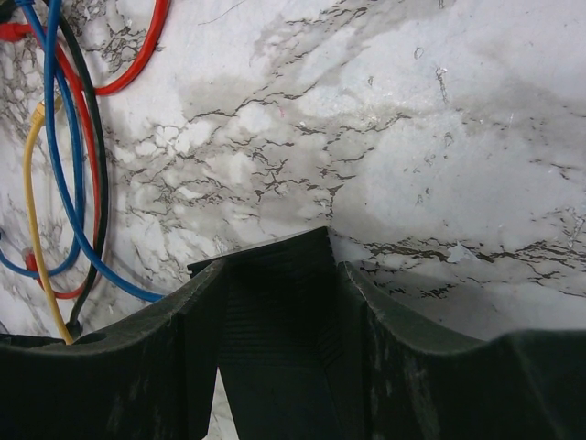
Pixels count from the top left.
**Question:** I'd like the distance from the camera to the point at column 449, row 155. Roughly is fine.
**Answer:** Approx. 120 millimeters.

**Question:** Estimate how far from the lens the point at column 465, row 67 is. Roughly is fine.
**Answer:** Approx. 113 millimeters.

**Question:** The point at column 200, row 115 and the point at column 449, row 155: distance? Roughly is fine.
**Answer:** Approx. 129 millimeters.

**Question:** Kindly provide the distance between the point at column 289, row 35 and the point at column 79, row 171. Roughly is fine.
**Answer:** Approx. 218 millimeters.

**Question:** So how far away from us is the point at column 469, row 261 in this picture? Roughly is fine.
**Answer:** Approx. 122 millimeters.

**Question:** What's the depth to the point at column 289, row 35? Roughly is fine.
**Answer:** Approx. 150 millimeters.

